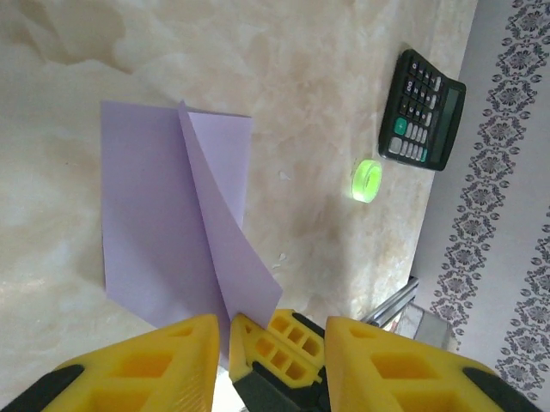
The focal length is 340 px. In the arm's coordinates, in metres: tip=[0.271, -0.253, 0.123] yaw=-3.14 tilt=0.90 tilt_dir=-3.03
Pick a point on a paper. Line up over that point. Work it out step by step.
Paper: at (182, 261)
Where the gripper would land: (89, 227)
Offset right in the picture: about 0.049 m
Offset up in the picture: about -0.039 m
Picture right, in the arm's axes = (cos(yaw), sin(yaw)) = (cos(-3.14), sin(-3.14)) = (-1.000, -0.002)
Picture up, in the arm's axes = (-sin(yaw), cos(yaw)) = (0.002, -1.000)
Move = offset right * picture right + offset up * picture up = 0.049 * (-1.000, -0.002) + (-0.039) * (0.002, -1.000) = (-0.049, 0.039) m
Target = tip + move = (0.271, -0.253) + (-0.049, 0.039) = (0.222, -0.214) m
Length of the move = sqrt((-0.049)^2 + 0.039^2) = 0.063 m
Lined up to begin with (within 0.02 m)? 0.063 >= 0.02, so no
